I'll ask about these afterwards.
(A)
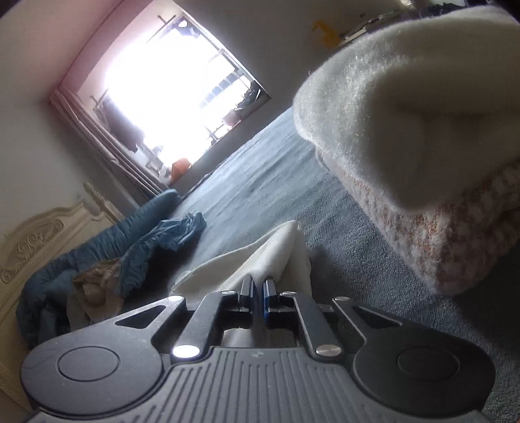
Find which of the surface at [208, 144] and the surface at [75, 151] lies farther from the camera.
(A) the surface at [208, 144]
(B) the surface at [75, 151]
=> A
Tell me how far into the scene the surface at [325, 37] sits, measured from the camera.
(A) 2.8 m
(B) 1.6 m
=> B
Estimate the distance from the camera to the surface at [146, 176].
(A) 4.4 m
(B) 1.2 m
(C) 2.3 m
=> C
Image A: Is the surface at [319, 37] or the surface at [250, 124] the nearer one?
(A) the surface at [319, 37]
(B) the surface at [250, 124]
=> A
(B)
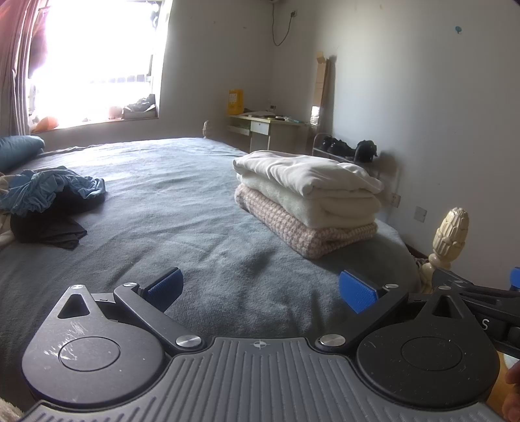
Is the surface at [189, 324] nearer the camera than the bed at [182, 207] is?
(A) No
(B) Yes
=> B
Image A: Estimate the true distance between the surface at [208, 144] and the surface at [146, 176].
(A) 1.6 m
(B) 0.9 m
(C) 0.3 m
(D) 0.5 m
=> B
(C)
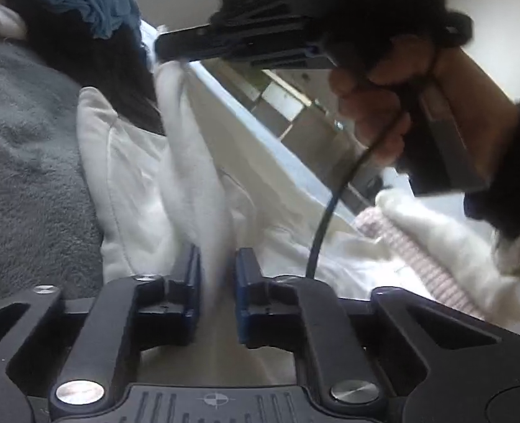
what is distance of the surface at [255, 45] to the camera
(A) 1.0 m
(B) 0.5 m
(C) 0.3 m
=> C
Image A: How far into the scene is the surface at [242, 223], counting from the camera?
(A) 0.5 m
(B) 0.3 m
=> A
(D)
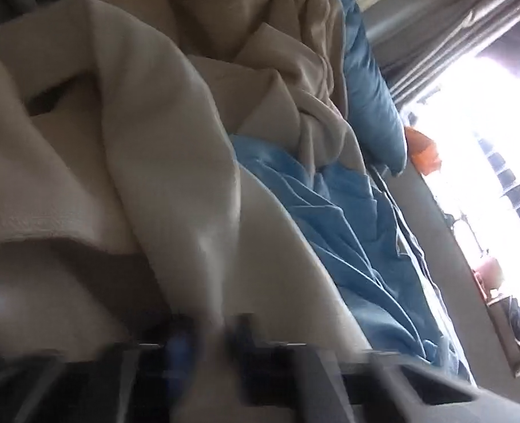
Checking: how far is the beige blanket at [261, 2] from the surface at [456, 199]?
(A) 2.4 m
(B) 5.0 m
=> A
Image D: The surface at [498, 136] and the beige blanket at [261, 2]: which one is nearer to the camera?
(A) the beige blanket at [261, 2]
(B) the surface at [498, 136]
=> A
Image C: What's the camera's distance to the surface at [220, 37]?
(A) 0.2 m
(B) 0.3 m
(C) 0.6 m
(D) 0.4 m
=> B
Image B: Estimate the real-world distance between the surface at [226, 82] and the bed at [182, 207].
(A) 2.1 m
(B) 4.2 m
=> A
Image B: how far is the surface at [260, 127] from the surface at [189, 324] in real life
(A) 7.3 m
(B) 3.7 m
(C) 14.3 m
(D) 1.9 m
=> D
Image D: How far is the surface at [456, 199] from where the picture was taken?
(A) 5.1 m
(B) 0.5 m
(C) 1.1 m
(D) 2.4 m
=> D
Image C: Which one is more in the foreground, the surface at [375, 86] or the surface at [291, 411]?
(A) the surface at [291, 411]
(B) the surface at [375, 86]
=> A
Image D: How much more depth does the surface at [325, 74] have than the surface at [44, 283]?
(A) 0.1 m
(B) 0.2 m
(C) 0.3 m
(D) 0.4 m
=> B
